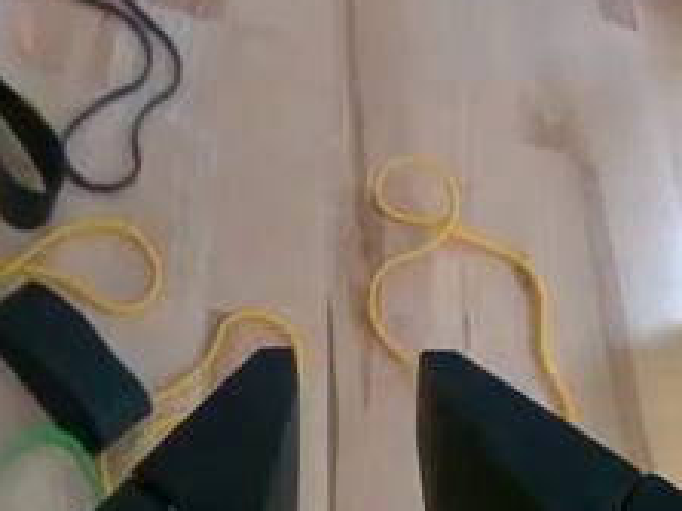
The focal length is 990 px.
the surface at column 408, row 56/the surface at column 215, row 475 closer to camera ... the surface at column 215, row 475
distance from camera to the surface at column 289, row 215 ... 36.5cm
depth at the surface at column 240, row 475 ... 7.5cm
closest to lens, the surface at column 371, row 463 or the surface at column 203, row 78 ... the surface at column 371, row 463
the surface at column 175, row 289 camera range ... 32.9cm
the surface at column 175, row 289 ↔ the surface at column 215, row 475 distance ... 25.9cm
